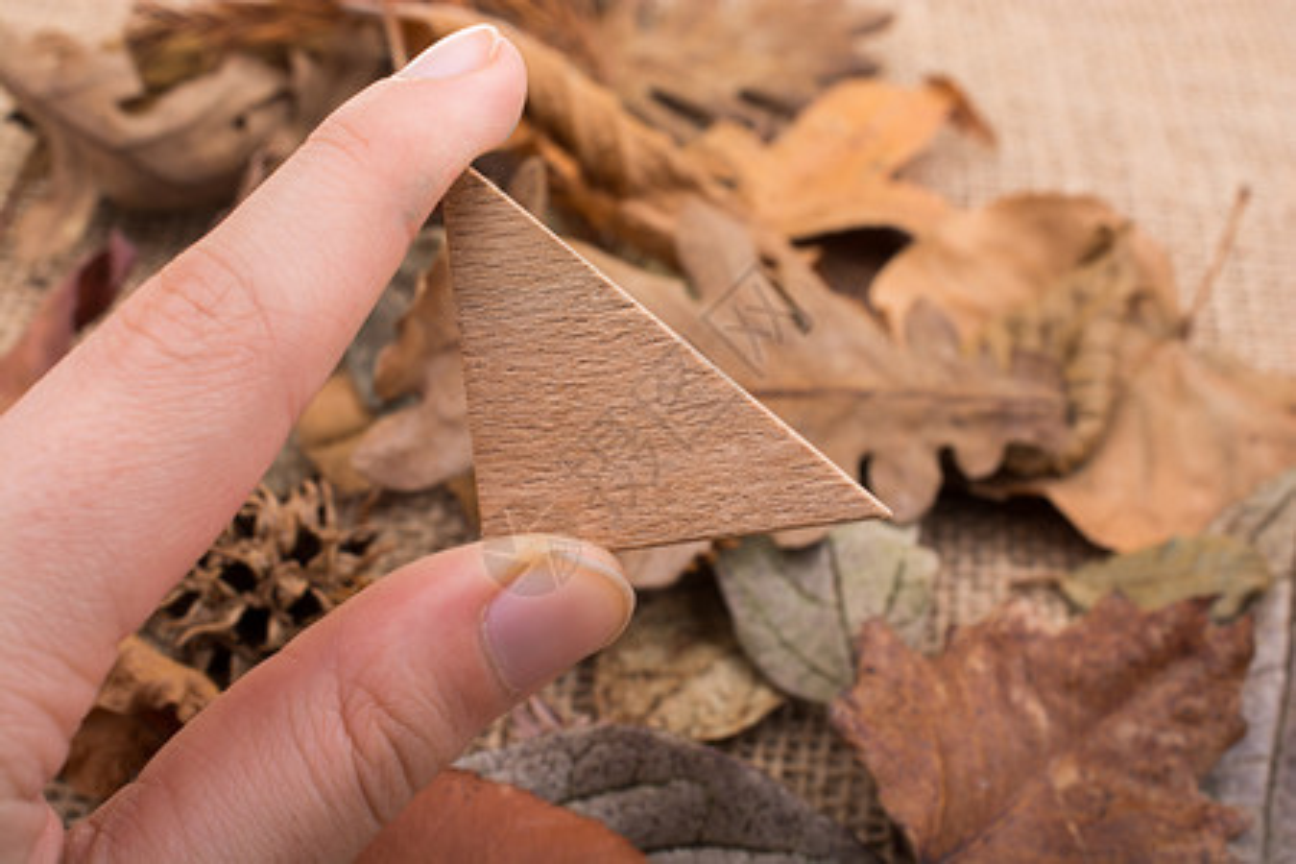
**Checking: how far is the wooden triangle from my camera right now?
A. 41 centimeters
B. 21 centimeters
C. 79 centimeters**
B

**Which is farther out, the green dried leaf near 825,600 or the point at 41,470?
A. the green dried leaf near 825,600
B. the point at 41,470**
A

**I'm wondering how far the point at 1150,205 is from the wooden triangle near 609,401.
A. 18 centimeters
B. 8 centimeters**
A

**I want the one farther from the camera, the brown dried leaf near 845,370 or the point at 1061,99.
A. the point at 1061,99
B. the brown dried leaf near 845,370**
A

